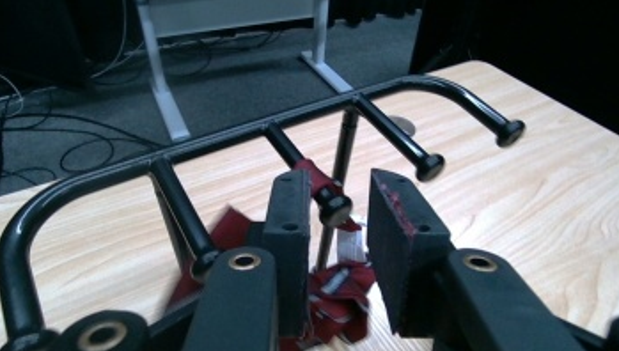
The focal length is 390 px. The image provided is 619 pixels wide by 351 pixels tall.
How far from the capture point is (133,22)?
5.519 ft

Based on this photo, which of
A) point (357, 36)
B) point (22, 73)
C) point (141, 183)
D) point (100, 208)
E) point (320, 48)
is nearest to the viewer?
point (100, 208)

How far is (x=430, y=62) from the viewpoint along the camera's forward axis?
151.1cm

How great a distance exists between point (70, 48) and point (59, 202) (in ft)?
4.843

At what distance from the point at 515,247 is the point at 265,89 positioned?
1499 mm

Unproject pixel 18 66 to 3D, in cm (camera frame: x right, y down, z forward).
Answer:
(-111.4, -41.8, 144.5)

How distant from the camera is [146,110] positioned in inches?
61.36

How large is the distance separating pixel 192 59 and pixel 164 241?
1.730 meters

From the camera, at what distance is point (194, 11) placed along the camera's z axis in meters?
1.490

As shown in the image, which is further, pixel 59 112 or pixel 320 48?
pixel 320 48

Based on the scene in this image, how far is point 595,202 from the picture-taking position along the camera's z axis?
1.323 ft

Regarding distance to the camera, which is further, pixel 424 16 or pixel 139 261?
pixel 424 16

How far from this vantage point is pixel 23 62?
142.3 centimetres

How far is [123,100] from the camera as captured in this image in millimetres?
1603

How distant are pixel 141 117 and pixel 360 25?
1.420m

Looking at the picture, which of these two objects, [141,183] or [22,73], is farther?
[22,73]

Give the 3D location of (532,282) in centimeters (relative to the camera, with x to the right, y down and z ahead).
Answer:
(19.0, 9.1, 32.8)

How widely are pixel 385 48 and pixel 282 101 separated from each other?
78.4 cm

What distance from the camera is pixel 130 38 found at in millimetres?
1729

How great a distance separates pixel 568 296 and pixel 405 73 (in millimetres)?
1730

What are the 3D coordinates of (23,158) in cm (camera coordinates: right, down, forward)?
(-99.5, -5.9, 131.1)

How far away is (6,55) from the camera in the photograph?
1.427 m

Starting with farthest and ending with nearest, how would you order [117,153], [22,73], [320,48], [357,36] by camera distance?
1. [357,36]
2. [320,48]
3. [22,73]
4. [117,153]
